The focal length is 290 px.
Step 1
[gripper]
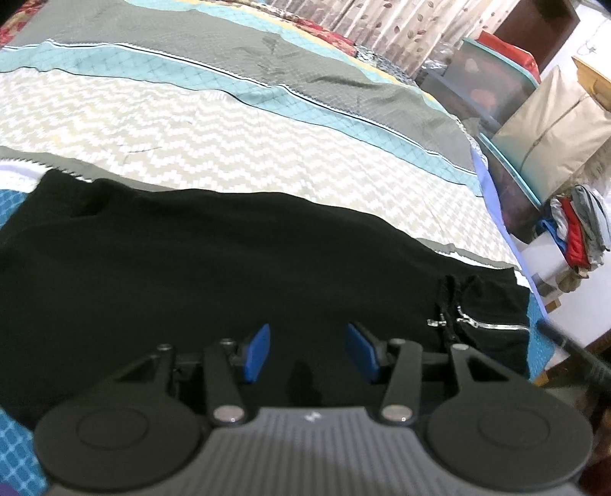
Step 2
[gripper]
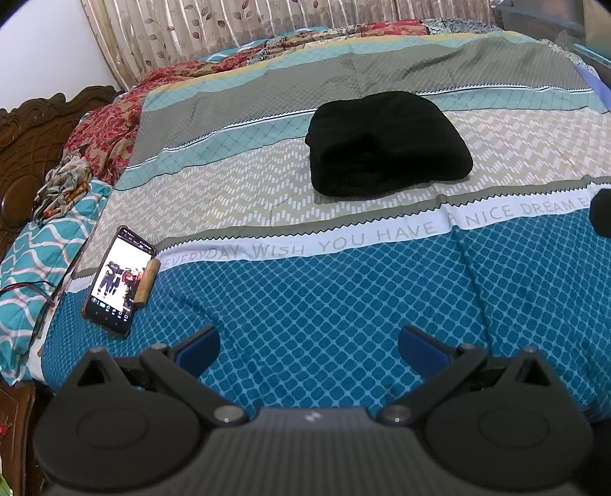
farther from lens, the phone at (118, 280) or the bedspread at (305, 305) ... phone
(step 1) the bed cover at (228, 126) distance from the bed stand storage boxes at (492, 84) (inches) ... 44.9
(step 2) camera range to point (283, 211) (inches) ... 14.8
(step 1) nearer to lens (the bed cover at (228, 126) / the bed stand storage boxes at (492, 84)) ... bed cover
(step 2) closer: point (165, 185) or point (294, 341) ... point (294, 341)
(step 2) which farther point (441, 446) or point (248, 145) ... point (248, 145)
